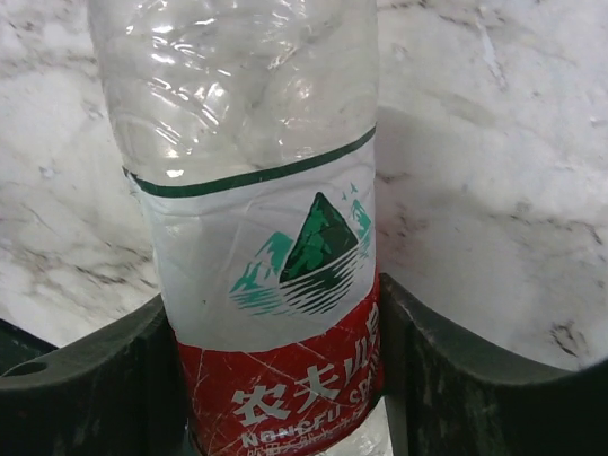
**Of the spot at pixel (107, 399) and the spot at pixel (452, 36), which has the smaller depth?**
The spot at pixel (107, 399).

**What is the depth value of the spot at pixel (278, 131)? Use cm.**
Around 8.5 cm.

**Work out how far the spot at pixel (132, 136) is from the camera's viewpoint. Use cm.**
Around 8.7 cm.

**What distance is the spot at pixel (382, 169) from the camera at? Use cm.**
Around 13.6 cm.

